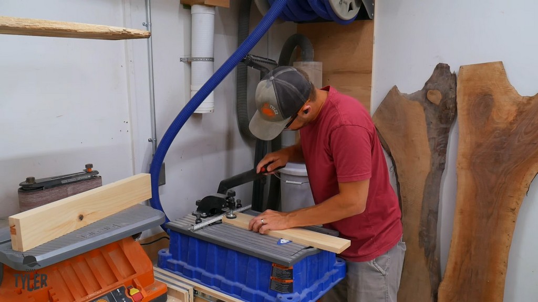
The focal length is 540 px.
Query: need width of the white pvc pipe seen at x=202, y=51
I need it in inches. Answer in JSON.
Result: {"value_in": 3.7}
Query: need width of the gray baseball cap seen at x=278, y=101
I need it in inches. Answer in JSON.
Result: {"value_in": 6.4}
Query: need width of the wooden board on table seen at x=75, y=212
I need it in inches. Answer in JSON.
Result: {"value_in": 3.8}
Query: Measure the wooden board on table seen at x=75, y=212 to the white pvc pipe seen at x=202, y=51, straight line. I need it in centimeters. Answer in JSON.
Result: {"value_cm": 96.6}
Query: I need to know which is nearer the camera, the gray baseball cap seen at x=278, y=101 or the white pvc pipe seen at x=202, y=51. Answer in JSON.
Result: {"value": "gray baseball cap"}
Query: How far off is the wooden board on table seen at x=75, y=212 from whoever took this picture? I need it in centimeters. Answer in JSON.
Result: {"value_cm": 163.5}
